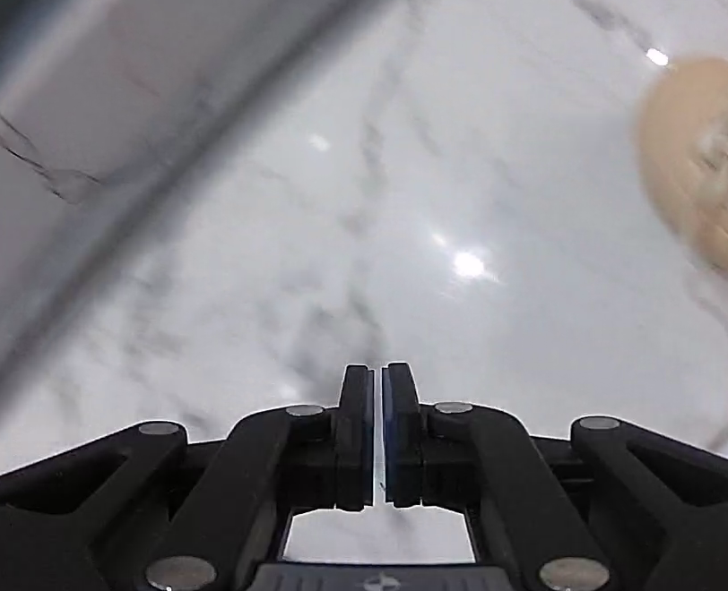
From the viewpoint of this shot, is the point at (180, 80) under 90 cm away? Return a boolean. False
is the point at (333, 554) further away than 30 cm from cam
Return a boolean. True
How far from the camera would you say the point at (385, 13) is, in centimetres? It's 60.9 cm away.
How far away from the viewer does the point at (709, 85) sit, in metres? Maybe 0.336 m.
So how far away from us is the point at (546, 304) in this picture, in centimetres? Estimated at 40.4 cm.
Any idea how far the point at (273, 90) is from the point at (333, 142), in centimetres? I'd say 86.5 cm.
